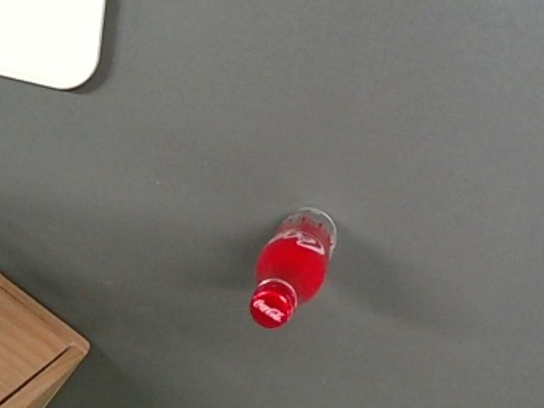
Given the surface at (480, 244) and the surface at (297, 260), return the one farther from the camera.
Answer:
The surface at (480, 244) is more distant.
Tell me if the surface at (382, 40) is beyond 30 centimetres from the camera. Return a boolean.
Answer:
True
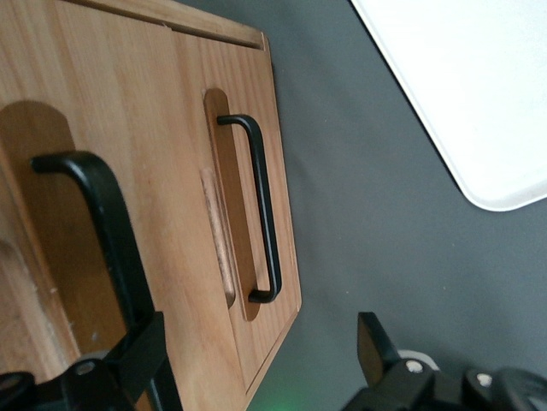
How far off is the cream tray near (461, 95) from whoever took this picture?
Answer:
30.3 centimetres or so.
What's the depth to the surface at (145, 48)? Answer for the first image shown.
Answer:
I'd say 56.5 centimetres.
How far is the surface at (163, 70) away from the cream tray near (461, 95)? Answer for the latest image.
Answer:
26.2 centimetres
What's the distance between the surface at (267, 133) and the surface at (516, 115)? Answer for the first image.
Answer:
Somewhere around 22.1 centimetres.
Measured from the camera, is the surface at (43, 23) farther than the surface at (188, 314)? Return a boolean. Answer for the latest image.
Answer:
False
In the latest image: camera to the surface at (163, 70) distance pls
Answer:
About 20.6 centimetres from the camera.
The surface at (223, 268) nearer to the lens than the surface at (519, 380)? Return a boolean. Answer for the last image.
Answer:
False
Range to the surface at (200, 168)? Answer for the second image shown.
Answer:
It's roughly 24.2 centimetres from the lens.
